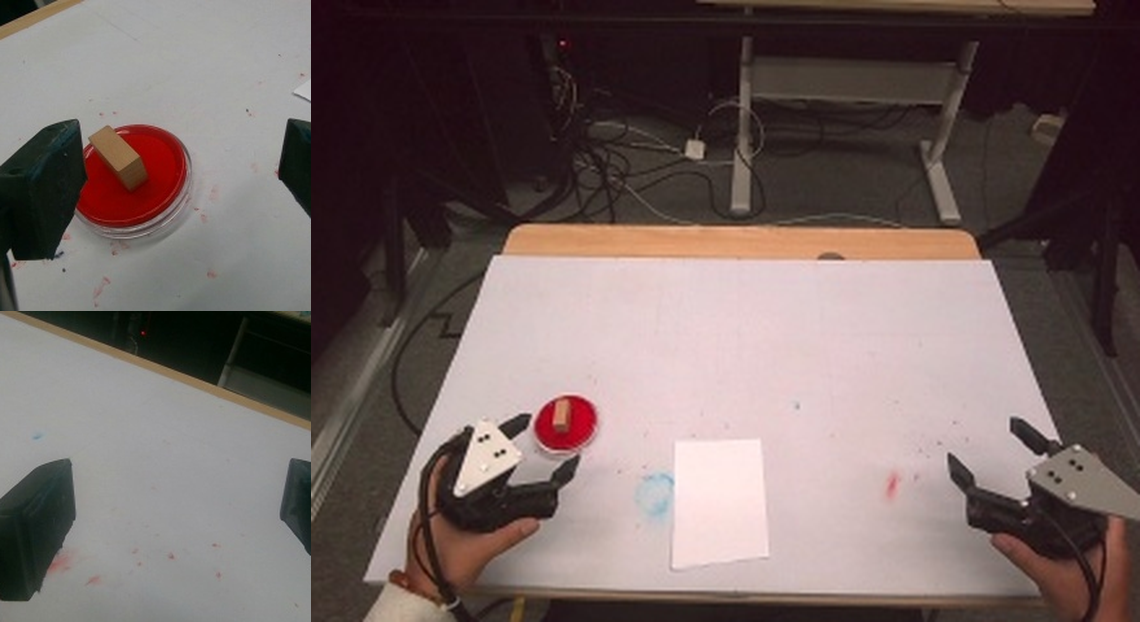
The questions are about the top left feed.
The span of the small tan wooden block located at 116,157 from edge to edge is 1.6 centimeters.
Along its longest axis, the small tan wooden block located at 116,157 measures 4.0 centimeters.
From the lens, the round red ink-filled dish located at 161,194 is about 16.4 centimeters away.
